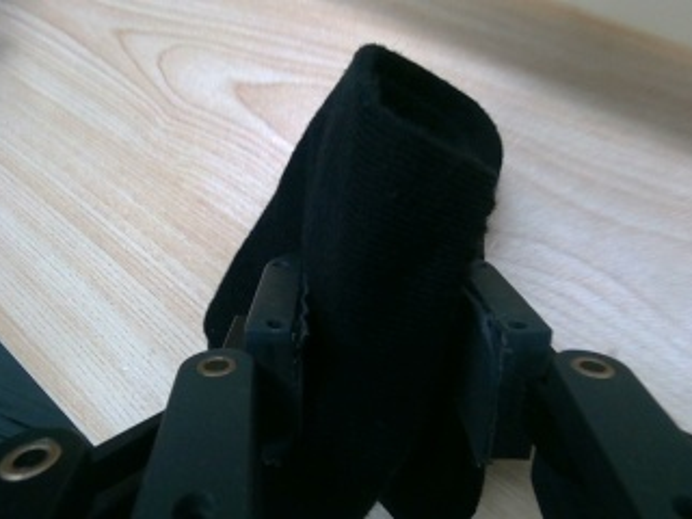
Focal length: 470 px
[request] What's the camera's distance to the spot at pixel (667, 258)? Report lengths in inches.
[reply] approx. 4.6 inches
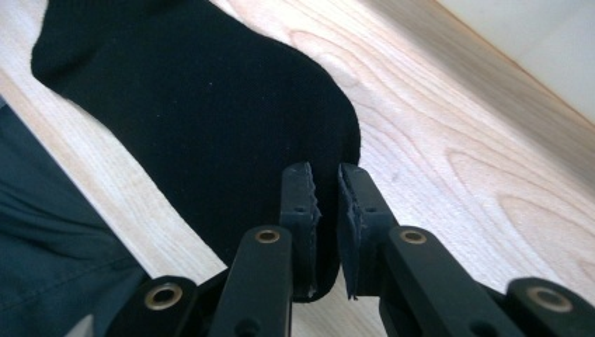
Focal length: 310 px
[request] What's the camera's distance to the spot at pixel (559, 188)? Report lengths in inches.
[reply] approx. 5.1 inches
